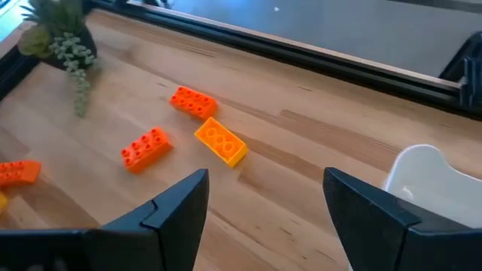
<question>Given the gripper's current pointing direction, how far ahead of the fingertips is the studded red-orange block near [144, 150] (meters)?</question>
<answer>Roughly 0.202 meters ahead of the tips.</answer>
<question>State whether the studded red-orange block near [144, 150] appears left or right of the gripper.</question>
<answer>The studded red-orange block near [144, 150]? left.</answer>
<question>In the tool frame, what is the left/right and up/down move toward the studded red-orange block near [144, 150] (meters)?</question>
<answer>Move the gripper 0.146 meters to the left and 0.078 meters down.</answer>
